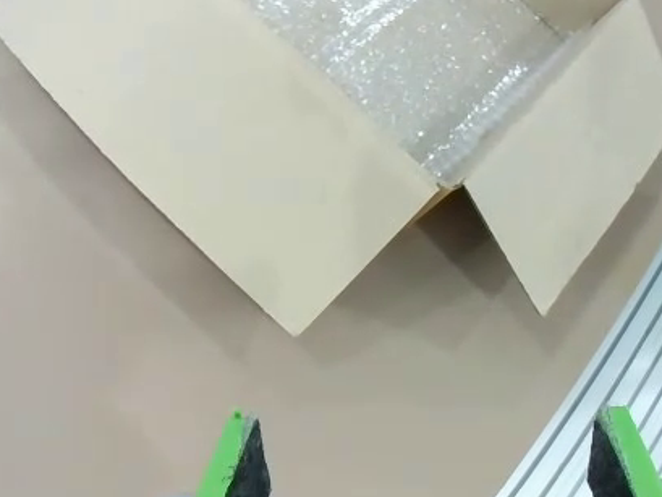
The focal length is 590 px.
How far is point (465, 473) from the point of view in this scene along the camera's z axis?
40.3cm

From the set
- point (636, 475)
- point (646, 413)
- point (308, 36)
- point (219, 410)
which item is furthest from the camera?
point (646, 413)

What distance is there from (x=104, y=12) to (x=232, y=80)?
10.5 centimetres

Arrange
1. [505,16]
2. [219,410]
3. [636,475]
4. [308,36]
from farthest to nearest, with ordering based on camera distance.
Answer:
[505,16]
[308,36]
[219,410]
[636,475]

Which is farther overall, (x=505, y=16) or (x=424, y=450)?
(x=505, y=16)

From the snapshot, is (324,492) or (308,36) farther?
(308,36)

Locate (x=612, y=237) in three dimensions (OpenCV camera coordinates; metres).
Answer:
(0.244, -0.011, 0.470)

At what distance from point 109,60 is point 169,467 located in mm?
270

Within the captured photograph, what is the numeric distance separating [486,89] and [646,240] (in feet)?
0.655

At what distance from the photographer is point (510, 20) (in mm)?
485

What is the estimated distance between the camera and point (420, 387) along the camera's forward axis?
0.411 metres

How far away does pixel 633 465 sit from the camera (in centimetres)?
10.1

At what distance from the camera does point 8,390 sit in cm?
35.9

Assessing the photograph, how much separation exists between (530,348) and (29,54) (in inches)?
16.91

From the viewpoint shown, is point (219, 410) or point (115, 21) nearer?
point (115, 21)

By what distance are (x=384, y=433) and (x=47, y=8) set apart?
0.381 m

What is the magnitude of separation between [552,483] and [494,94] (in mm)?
406

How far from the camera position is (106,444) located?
36.5 cm

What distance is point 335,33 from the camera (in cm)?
44.9

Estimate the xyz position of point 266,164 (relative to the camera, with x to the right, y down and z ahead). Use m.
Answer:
(-0.039, -0.051, 0.350)

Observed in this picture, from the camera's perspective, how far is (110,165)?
404 millimetres

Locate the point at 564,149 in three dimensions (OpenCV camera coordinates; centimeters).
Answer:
(15.6, -6.8, 37.1)

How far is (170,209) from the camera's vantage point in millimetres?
359
